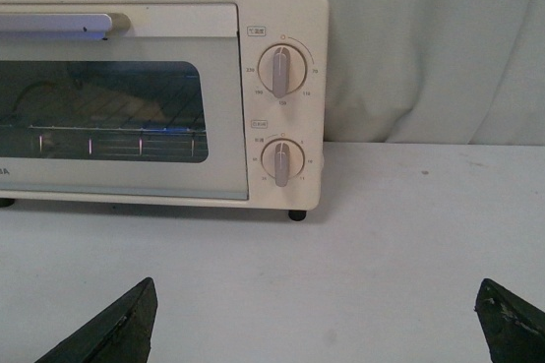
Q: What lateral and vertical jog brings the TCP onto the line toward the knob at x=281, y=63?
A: left by 0.5 cm, up by 1.5 cm
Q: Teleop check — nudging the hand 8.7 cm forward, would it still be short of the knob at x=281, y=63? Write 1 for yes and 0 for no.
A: 1
